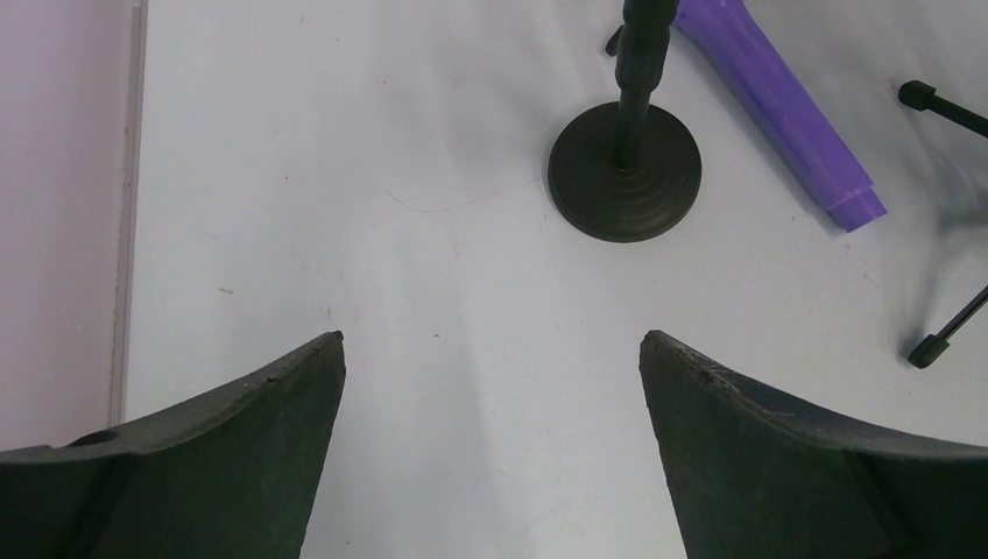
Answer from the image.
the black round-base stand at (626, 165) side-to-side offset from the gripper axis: Right 9.2 centimetres
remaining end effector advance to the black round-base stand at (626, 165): 20.4 centimetres
